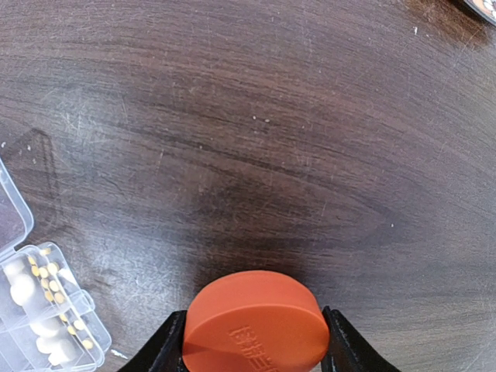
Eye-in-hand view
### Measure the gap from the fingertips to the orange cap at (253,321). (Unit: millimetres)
27 mm.

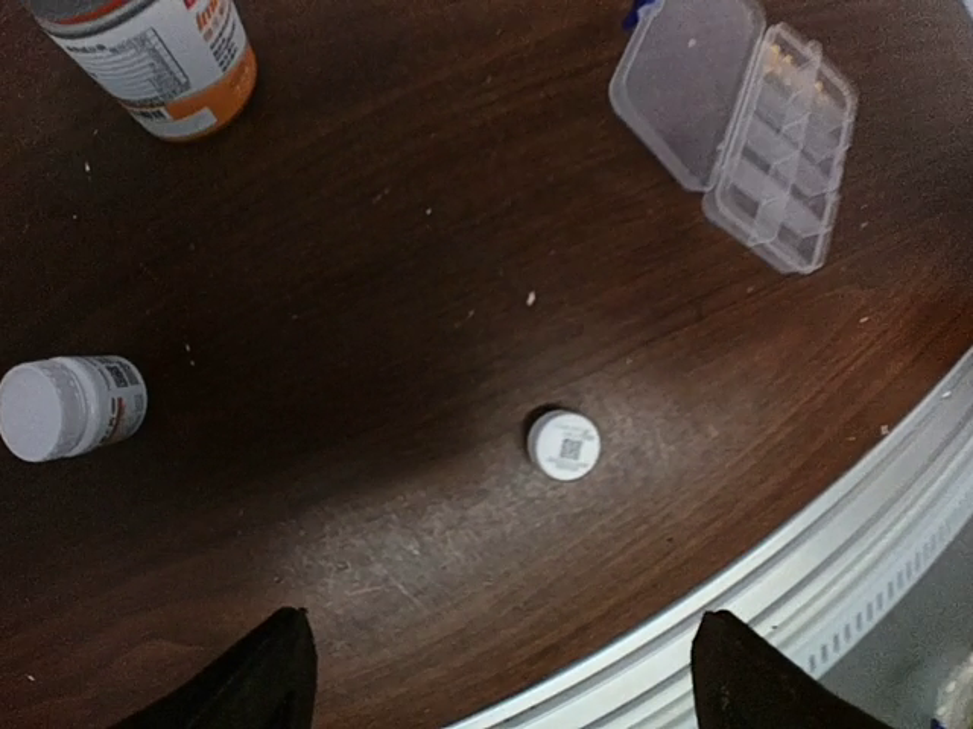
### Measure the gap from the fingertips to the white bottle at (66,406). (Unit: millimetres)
137 mm.

